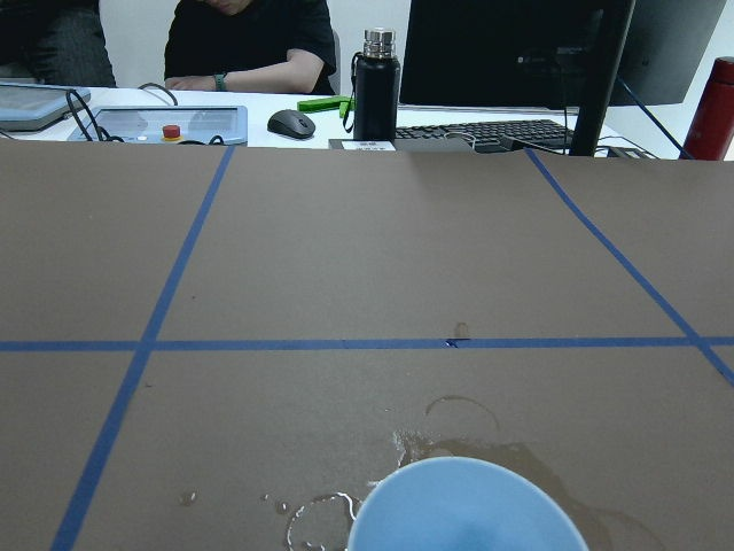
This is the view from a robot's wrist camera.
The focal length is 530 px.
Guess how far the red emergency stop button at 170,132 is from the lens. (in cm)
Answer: 88.6
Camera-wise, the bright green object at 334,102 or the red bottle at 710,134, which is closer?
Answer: red bottle
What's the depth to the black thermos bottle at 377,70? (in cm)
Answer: 80.0
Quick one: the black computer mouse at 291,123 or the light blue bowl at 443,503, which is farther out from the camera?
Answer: black computer mouse
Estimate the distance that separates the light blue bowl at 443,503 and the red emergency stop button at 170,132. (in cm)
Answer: 84.1
